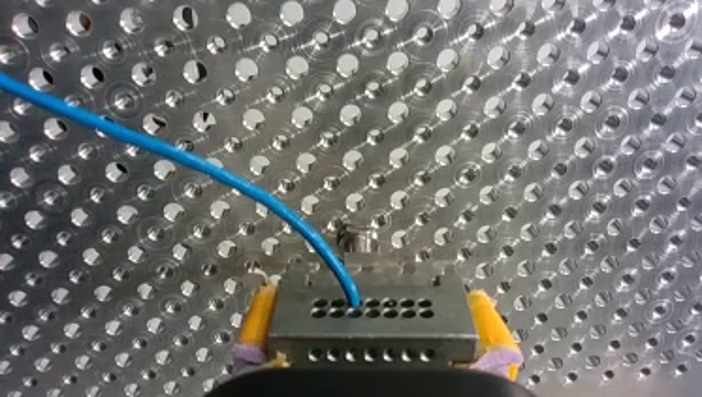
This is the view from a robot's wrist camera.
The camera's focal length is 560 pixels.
How far away from the viewer does the surface at [490, 258] sit (centimetres)? Roughly is fine. 26
So how far away from us is the surface at [516, 134] in this picture (centimetres)? Roughly is fine. 24
Compute the depth of the surface at [343, 108] in camera coordinates. Give it in centimetres. Roughly is fine. 23
Check if the surface at [667, 192] is closer to camera than the surface at [117, 29]. (yes/no) No.
Find the real distance, not the image one, between the surface at [490, 258] and the surface at [578, 128]. Give it in centimetres. Roughly is fine. 7
distance camera the surface at [512, 283]
Give it in centimetres. Roughly is fine. 27
Find the depth of the surface at [578, 128]. Give it in centimetres. Roughly is fine. 24
